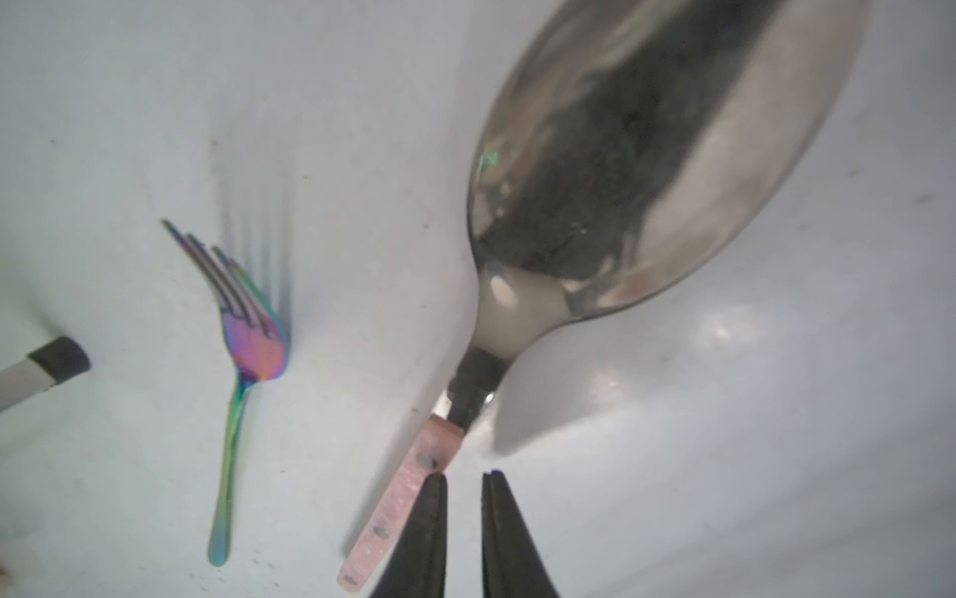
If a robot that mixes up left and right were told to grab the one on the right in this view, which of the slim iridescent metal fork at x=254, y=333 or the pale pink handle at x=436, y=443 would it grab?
the slim iridescent metal fork
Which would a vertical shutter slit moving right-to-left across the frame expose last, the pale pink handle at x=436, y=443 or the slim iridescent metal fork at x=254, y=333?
the slim iridescent metal fork
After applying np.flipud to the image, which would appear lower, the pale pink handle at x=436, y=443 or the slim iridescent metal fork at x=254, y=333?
the slim iridescent metal fork
